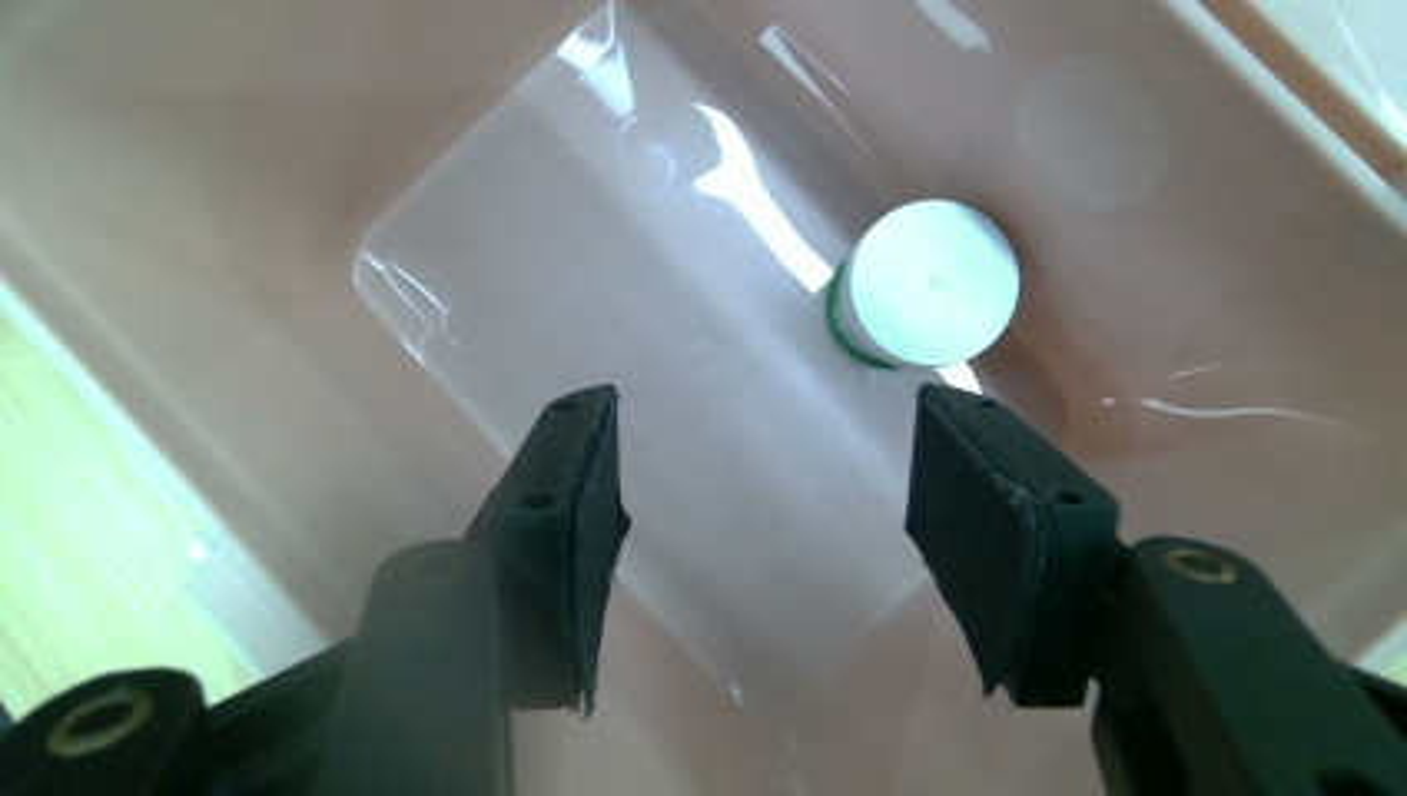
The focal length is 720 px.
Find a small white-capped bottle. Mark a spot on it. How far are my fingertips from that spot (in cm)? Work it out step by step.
Where the fingertips would meet: pixel (759, 438), depth ≈ 11.2 cm
Small white-capped bottle: pixel (927, 286), depth ≈ 17.1 cm
Ahead = object depth - fingertip depth = 17.1 - 11.2 = 5.9 cm
Right of the fingertips ≈ 4.4 cm
Down from the fingertips ≈ -3.3 cm
Distance = √(ahead² + right² + down²) = √(5.9² + 4.4² + (-3.3)²) = 8.1 cm
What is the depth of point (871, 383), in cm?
22.7
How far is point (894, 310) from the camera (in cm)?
17.2
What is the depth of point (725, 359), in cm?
22.9
